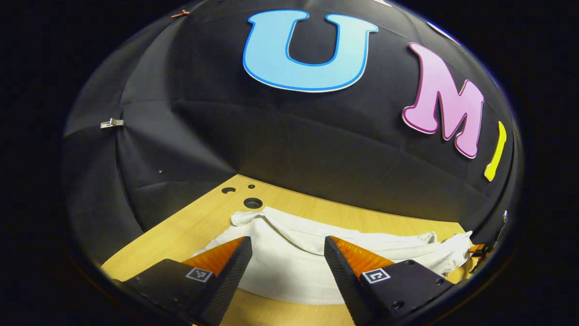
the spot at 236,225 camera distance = 301 millimetres
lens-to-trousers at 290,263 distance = 227 millimetres
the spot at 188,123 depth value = 427 millimetres
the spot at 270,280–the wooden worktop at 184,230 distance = 219 millimetres
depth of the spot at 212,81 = 332 millimetres
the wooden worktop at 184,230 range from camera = 249 millimetres
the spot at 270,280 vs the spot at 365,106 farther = the spot at 365,106
